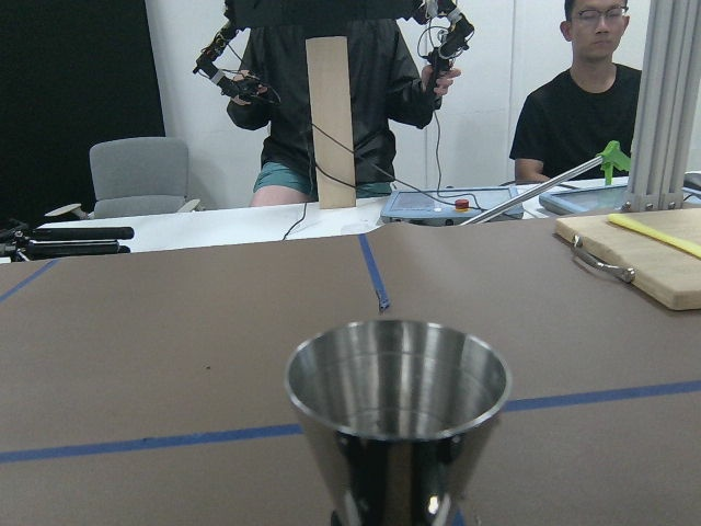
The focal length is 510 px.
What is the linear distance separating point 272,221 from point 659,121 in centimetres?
80.6

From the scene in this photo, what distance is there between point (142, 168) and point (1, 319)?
1.857m

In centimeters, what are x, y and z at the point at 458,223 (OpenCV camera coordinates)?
(22.1, -8.8, 105.0)

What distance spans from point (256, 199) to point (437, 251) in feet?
3.243

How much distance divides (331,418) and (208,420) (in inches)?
5.50

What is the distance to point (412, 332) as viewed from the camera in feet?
0.753

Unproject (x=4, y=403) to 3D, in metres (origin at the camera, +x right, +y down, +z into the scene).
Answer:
(-0.245, 0.098, 0.358)

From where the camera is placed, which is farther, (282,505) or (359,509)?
(282,505)

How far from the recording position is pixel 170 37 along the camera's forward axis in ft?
7.404

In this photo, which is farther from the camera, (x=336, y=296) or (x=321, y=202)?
(x=321, y=202)

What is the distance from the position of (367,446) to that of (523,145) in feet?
5.730

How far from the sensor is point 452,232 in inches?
26.21

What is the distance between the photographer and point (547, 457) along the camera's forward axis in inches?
10.77

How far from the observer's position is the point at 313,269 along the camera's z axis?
57.5 cm

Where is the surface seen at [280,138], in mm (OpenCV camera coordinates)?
(-219, -397, 1590)

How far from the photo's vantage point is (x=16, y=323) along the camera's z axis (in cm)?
48.8

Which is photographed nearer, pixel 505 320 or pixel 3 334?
pixel 505 320

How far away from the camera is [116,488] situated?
274 millimetres

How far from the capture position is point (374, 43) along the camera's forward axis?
151.8 centimetres

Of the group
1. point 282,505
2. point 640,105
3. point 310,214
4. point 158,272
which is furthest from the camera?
point 310,214

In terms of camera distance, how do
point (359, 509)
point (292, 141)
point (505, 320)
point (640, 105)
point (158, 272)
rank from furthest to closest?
point (292, 141) → point (640, 105) → point (158, 272) → point (505, 320) → point (359, 509)

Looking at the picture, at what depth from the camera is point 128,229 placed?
0.971 m

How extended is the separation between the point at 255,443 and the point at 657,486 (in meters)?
0.213
